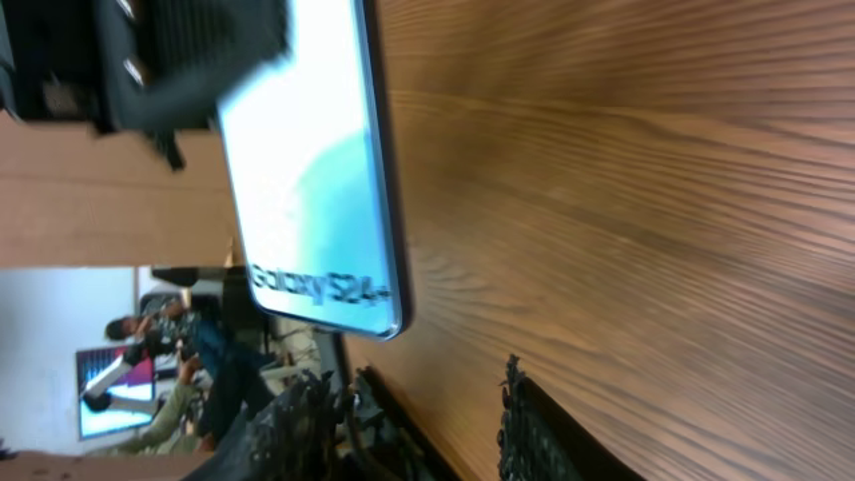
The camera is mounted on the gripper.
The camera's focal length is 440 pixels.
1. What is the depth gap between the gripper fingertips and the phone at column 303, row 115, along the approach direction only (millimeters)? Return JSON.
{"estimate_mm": 51}
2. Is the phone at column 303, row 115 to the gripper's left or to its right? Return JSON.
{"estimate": "left"}
